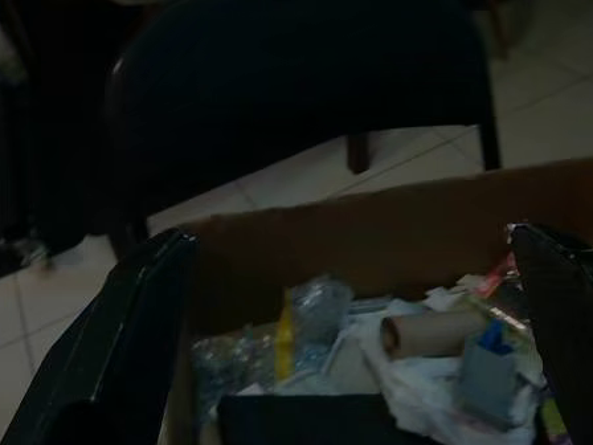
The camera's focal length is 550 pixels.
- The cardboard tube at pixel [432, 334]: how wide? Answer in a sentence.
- The span of the cardboard tube at pixel [432, 334] from edge to edge is 40 millimeters.
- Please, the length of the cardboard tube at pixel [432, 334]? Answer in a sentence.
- Tip to tip, the cardboard tube at pixel [432, 334] measures about 92 millimeters.
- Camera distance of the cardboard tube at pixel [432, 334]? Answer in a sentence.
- The cardboard tube at pixel [432, 334] lies at roughly 502 millimeters from the camera.
